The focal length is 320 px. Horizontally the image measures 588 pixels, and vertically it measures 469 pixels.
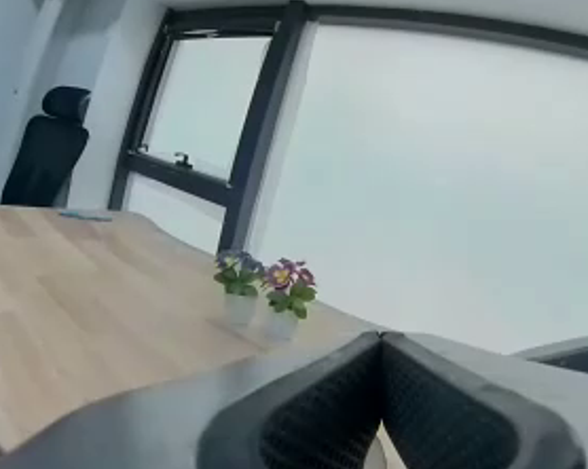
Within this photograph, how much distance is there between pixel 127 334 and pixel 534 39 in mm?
1379

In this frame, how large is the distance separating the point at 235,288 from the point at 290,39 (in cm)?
107.1

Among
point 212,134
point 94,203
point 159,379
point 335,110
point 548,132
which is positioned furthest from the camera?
point 94,203

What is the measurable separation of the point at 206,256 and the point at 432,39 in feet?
3.67

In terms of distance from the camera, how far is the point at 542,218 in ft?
2.77

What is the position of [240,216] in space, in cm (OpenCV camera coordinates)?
(-21.8, -7.0, 131.4)

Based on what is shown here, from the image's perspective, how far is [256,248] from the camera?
140.9 centimetres

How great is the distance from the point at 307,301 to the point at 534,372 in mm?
555

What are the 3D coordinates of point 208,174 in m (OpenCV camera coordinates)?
(-0.404, -0.272, 1.491)

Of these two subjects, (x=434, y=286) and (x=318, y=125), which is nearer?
(x=434, y=286)

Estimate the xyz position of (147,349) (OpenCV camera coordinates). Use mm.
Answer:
(-235, 184, 505)

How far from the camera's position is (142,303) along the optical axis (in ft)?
2.11

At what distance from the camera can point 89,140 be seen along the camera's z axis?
1553mm

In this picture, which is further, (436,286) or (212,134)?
(212,134)

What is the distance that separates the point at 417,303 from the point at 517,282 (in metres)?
0.36

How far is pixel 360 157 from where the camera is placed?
1.16 m

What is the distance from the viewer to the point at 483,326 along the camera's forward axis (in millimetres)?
972

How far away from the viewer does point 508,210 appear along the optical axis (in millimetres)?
902

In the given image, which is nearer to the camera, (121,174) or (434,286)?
(434,286)

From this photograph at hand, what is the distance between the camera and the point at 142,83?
5.398 ft

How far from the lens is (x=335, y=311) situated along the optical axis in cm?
81.8

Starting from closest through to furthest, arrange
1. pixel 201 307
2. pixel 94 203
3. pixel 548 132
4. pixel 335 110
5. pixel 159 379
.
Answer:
1. pixel 159 379
2. pixel 201 307
3. pixel 548 132
4. pixel 335 110
5. pixel 94 203

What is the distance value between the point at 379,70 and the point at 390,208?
0.54 metres
